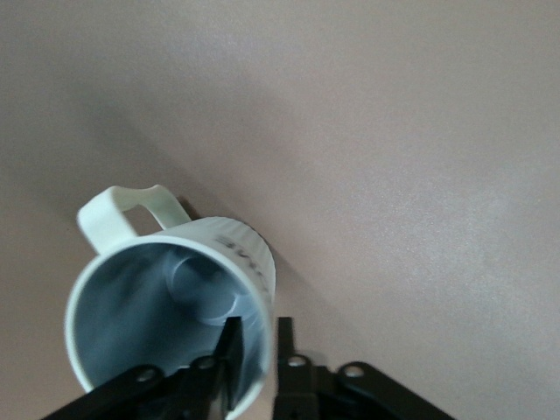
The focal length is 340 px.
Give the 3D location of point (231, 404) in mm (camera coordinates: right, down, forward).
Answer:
(-19, 73, 126)

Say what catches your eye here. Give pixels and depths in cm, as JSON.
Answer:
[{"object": "cup", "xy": [171, 306], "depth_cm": 21.9}]

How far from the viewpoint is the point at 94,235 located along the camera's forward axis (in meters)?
0.151

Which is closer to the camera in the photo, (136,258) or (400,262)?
(136,258)

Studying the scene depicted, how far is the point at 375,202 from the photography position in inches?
8.34

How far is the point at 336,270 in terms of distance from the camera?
0.220m

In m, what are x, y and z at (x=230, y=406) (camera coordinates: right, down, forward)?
(-0.019, 0.073, 0.126)

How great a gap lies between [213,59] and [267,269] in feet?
0.431

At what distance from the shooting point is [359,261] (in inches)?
8.57

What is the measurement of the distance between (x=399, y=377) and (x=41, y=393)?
0.258 m

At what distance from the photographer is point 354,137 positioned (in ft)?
0.680

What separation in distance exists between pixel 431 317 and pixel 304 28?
0.648ft

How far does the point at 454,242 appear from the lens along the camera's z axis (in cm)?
21.2

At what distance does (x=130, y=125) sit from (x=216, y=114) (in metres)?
0.056

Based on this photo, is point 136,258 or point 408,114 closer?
point 136,258

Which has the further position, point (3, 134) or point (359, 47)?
point (3, 134)

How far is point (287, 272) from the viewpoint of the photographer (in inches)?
8.74

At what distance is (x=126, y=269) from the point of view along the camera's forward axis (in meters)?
0.175
